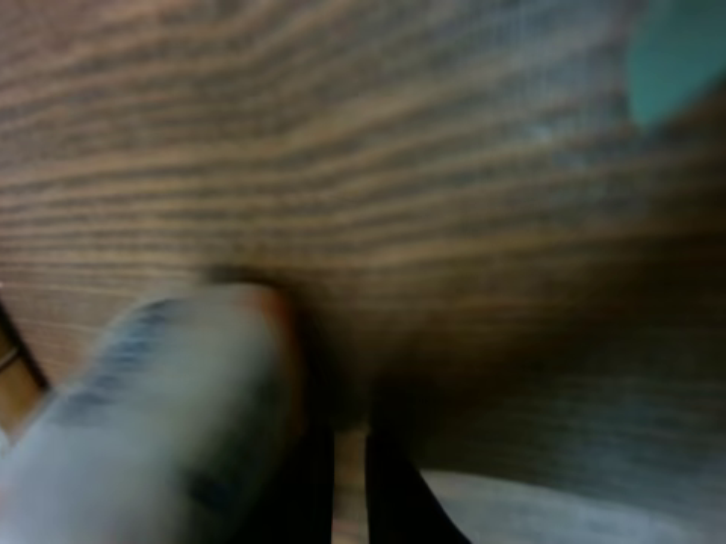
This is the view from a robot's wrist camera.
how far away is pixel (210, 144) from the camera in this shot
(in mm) 79 millimeters
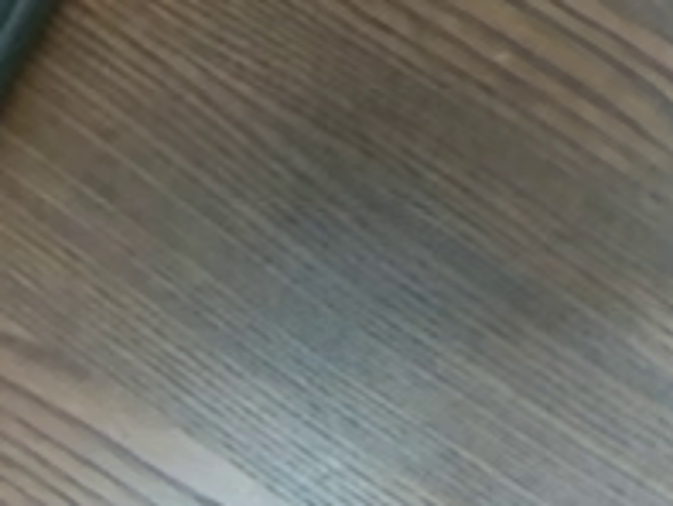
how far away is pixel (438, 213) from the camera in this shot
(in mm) 287 millimeters
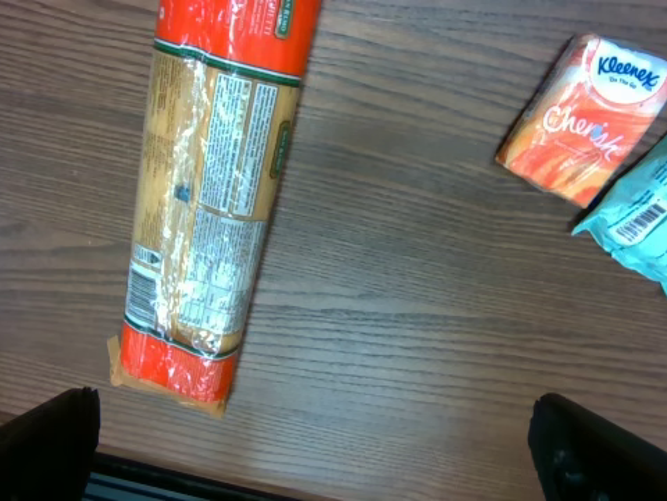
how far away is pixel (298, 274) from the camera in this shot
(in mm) 304 millimeters
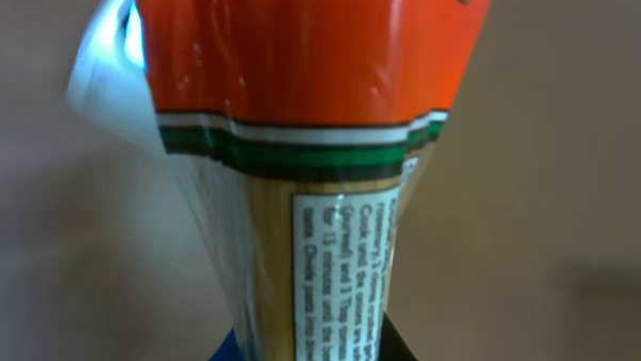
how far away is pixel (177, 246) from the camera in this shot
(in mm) 273 millimeters
